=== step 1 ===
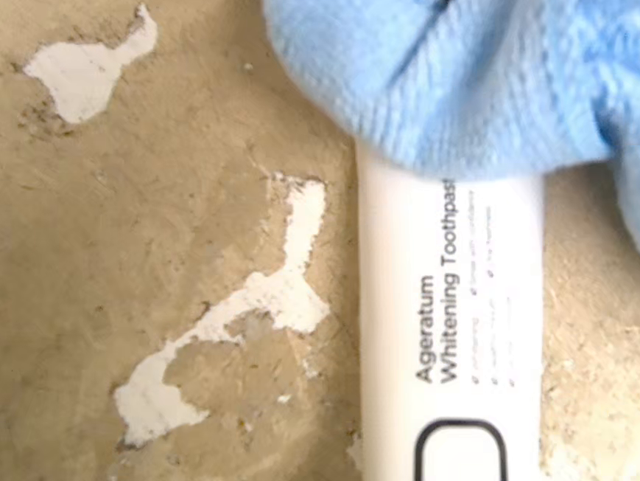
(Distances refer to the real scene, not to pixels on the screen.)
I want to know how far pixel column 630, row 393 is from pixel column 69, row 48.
Around 5.9 inches
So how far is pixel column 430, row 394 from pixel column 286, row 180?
Around 2.4 inches
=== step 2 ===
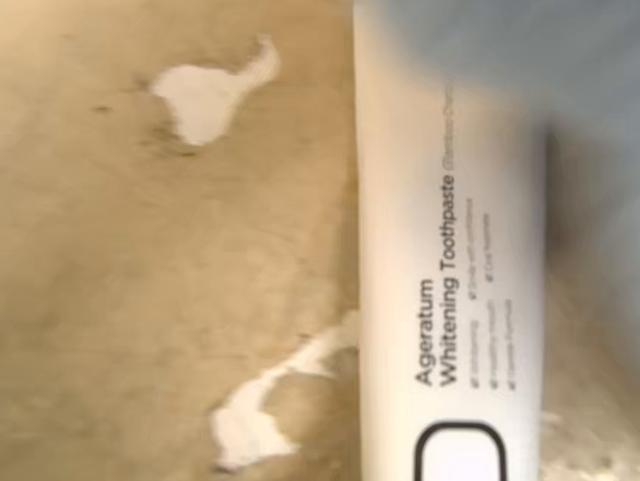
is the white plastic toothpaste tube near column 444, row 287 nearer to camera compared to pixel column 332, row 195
Yes
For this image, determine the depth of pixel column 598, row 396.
Around 3.8 inches
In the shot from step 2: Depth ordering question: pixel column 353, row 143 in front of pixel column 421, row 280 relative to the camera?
No
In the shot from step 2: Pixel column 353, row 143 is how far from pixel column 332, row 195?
Around 0.5 inches
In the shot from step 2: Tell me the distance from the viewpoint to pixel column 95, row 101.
Around 5.4 inches
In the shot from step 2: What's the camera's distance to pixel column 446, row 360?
Around 3.1 inches
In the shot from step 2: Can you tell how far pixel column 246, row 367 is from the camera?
Around 4.5 inches
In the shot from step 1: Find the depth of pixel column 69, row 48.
Around 5.4 inches
